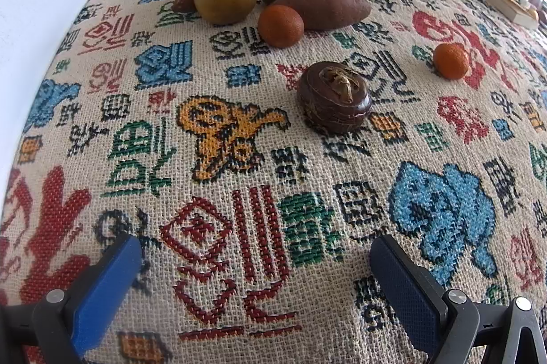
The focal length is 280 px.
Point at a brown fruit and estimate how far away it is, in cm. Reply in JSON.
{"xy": [335, 97], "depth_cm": 13.0}
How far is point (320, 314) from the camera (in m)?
0.094
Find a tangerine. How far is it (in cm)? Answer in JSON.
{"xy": [451, 61], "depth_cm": 15.9}
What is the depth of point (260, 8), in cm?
21.7
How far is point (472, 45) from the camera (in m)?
0.207
